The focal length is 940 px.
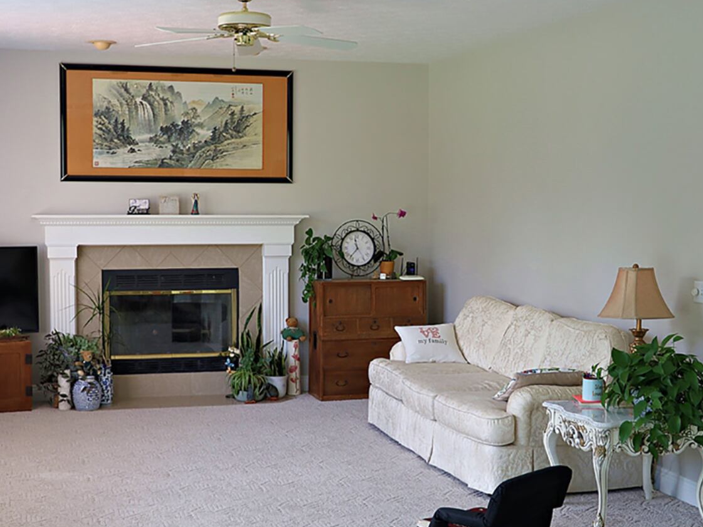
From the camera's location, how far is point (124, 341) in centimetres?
789

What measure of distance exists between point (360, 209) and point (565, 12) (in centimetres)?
290

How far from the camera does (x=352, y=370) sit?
783 cm

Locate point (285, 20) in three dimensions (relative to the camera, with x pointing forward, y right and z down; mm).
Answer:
(6271, -442, -1610)

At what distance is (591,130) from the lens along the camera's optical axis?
5.99 meters

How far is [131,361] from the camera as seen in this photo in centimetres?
788

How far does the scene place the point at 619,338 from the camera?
5.37 metres

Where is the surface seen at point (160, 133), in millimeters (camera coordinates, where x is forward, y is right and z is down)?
(7827, -1594, -1081)

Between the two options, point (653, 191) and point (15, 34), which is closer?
point (653, 191)

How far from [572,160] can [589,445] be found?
2286 millimetres

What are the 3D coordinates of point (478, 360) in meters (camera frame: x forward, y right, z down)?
(6.78, 0.91, 0.70)

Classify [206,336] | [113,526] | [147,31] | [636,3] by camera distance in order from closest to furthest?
[113,526] < [636,3] < [147,31] < [206,336]

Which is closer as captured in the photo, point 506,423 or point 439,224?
point 506,423

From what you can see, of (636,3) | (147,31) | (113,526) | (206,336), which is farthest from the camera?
(206,336)

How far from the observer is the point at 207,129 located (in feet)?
26.1

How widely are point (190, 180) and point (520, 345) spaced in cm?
323

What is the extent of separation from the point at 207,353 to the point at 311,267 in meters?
1.18

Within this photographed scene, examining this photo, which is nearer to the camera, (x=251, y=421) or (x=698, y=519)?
(x=698, y=519)

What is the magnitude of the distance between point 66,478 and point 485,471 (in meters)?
2.43

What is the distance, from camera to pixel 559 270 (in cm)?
634

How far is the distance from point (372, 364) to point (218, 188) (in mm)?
2200

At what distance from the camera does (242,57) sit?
7818 mm

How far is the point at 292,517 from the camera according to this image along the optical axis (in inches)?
188
